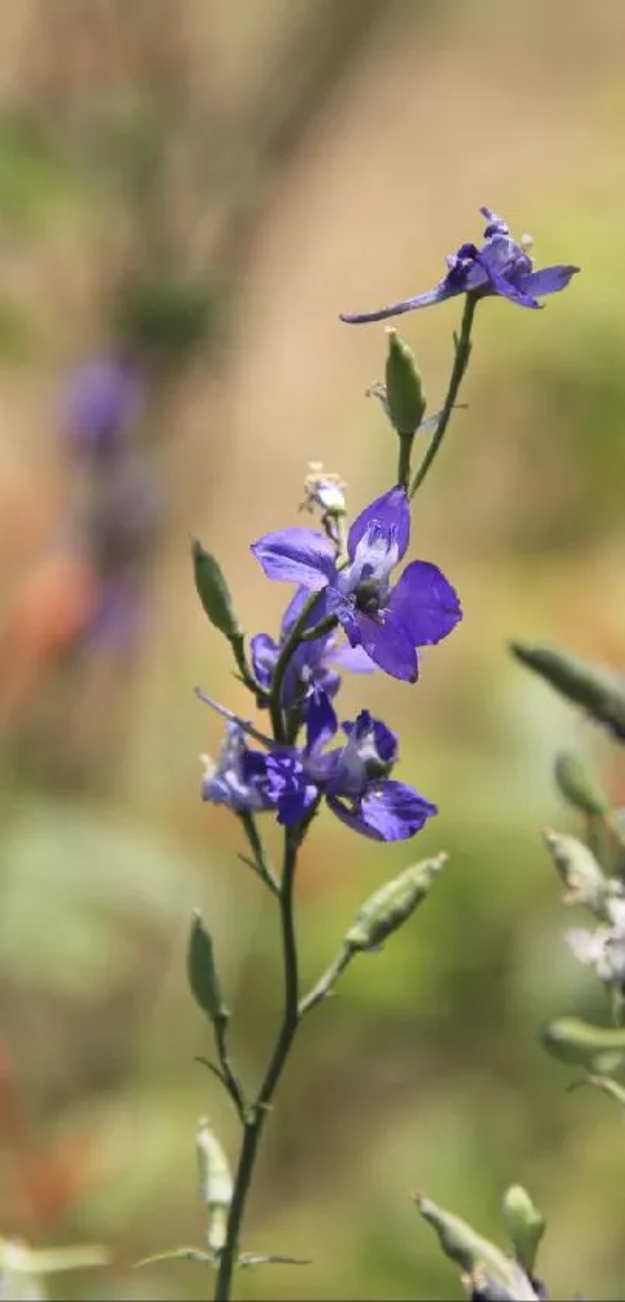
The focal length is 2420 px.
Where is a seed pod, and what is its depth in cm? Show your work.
Position in the image: (214, 1183)
Endpoints: (207, 1118), (220, 1248)
Size in pixels = sqrt((220 - 207)**2 + (1248 - 1118)**2) = 131 px
Physical size ~ 1.6 cm
Distance from the camera = focal length * physical size / size in pixels = 2420 * 1.6 / 131 = 29.6 cm
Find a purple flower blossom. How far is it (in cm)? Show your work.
Position in the image: (484, 277)
Endpoints: (341, 314), (577, 267)
Size in pixels = sqrt((577 - 341)**2 + (314 - 267)**2) = 241 px
Physical size ~ 2.7 cm
Distance from the camera = focal length * physical size / size in pixels = 2420 * 2.7 / 241 = 27.1 cm
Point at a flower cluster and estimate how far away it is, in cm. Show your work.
Position in the image: (317, 677)
Endpoints: (301, 823), (379, 497)
Size in pixels = sqrt((379 - 301)**2 + (823 - 497)**2) = 335 px
Physical size ~ 3.8 cm
Distance from the camera = focal length * physical size / size in pixels = 2420 * 3.8 / 335 = 27.5 cm
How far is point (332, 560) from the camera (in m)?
0.275
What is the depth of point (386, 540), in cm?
27.2
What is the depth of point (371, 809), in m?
0.275
